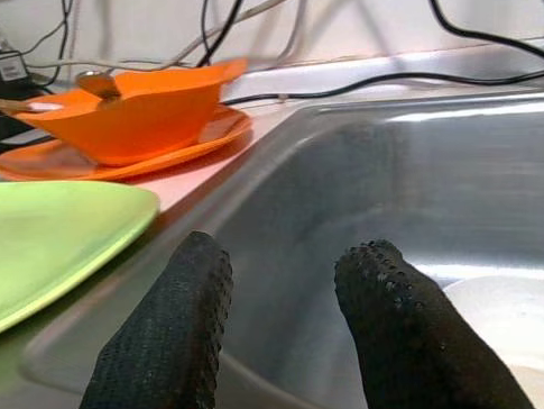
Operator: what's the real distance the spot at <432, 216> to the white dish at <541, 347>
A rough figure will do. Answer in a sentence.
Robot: Taking depth into account, the spot at <432, 216> and the white dish at <541, 347> are 0.15 meters apart.
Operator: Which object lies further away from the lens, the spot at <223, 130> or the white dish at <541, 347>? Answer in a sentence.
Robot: As for the spot at <223, 130> and the white dish at <541, 347>, the farther away is the spot at <223, 130>.
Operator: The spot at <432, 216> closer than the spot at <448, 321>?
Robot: no
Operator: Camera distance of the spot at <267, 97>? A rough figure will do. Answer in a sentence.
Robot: Relative to the camera, the spot at <267, 97> sits at a depth of 0.54 meters.
